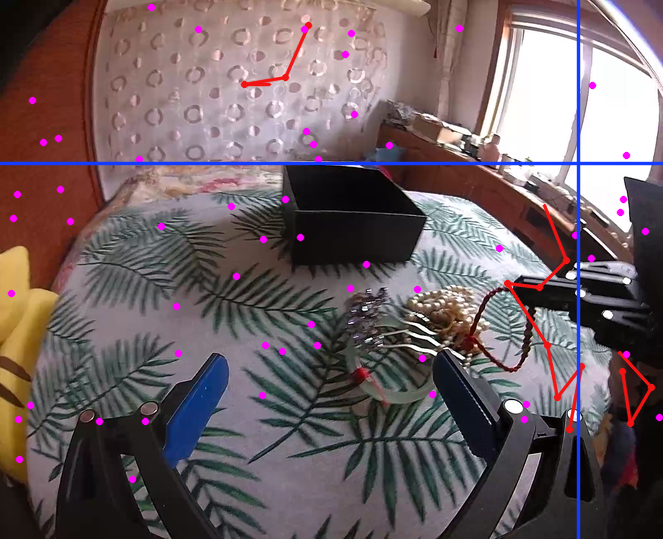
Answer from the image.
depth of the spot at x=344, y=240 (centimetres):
22
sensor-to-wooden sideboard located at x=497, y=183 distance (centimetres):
113
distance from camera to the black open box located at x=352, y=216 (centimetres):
21
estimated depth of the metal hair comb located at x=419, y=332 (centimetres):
19
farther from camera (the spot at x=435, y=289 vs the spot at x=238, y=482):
spot at x=435, y=289
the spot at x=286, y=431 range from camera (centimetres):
13
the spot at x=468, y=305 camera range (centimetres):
21
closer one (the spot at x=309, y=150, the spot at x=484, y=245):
spot at x=484, y=245
